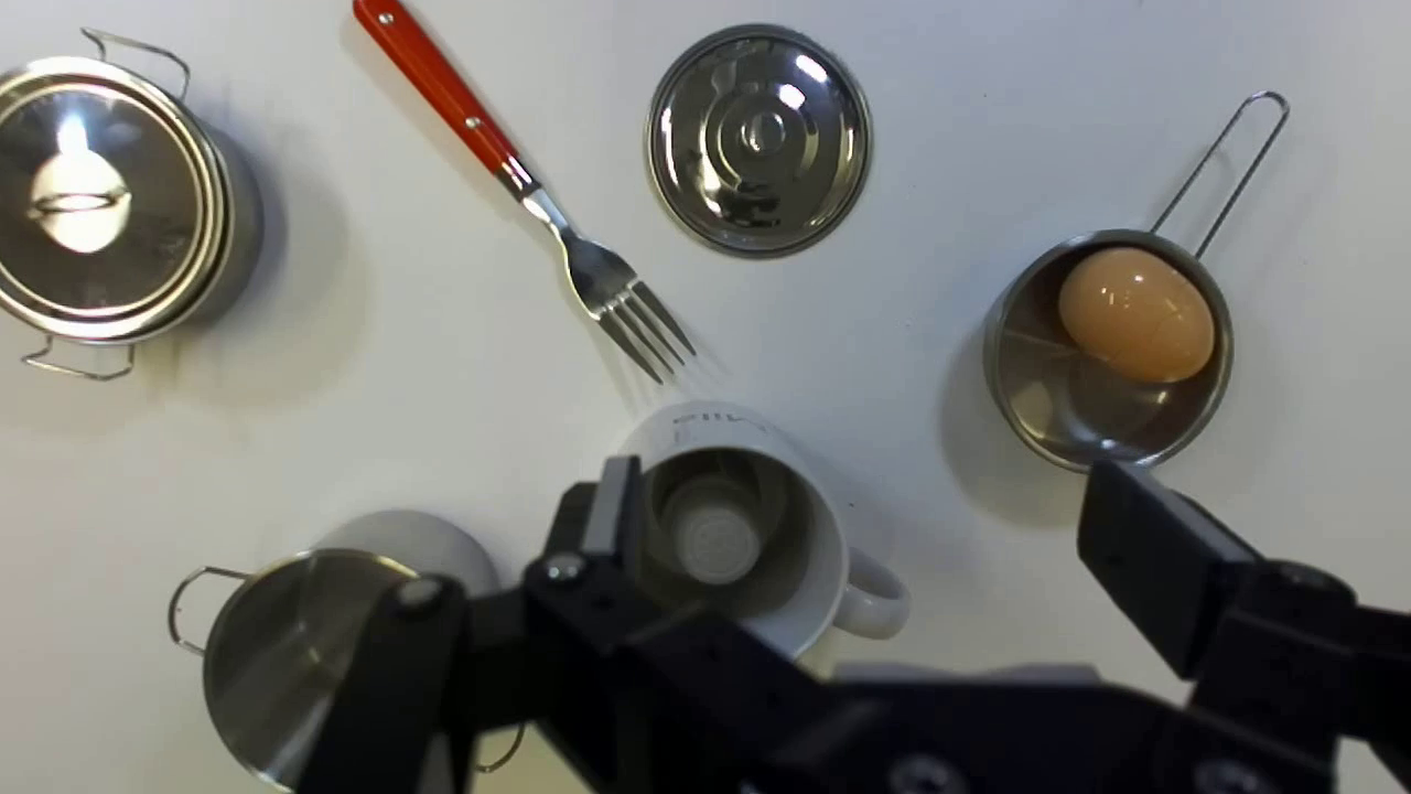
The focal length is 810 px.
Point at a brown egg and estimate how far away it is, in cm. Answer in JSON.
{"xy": [1141, 314], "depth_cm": 31.1}
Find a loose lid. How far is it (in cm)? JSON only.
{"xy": [761, 139], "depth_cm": 32.9}
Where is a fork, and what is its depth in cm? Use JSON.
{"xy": [515, 175], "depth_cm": 32.5}
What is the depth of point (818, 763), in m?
0.07
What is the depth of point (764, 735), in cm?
8.0
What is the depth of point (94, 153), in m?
0.29
